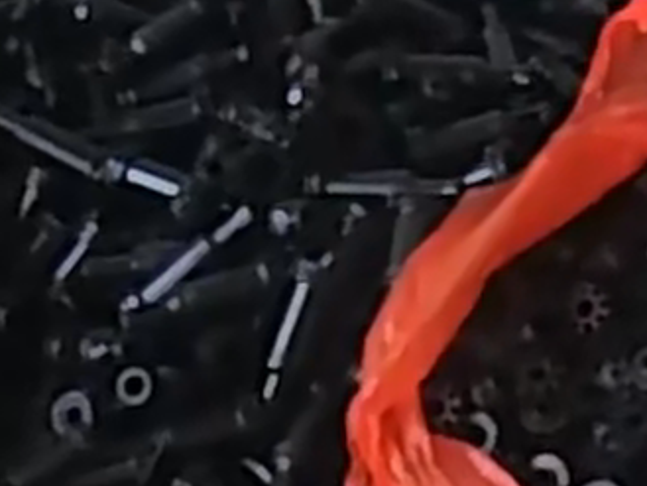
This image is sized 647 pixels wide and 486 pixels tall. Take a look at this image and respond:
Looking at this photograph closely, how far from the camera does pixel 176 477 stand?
1.996 feet

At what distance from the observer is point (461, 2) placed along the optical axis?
2.507ft

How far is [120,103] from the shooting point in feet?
2.408

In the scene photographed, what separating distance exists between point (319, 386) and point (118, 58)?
0.692 feet

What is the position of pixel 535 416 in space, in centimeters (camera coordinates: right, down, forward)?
(8.0, 6.5, 57.9)

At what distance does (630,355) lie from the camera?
1.910 feet

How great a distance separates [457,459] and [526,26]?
273 millimetres

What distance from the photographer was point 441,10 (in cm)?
76.3

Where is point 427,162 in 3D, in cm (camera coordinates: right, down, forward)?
(4.4, -3.4, 65.9)

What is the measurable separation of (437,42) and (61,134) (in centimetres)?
18.3

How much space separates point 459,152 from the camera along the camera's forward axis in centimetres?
66.0

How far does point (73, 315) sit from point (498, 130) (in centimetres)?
19.5

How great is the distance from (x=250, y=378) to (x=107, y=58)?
202 millimetres

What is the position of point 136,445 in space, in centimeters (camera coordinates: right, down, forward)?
(-7.1, 7.8, 60.7)

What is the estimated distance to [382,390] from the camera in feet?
1.871

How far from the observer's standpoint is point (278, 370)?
62.1 cm

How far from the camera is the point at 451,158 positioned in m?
0.658
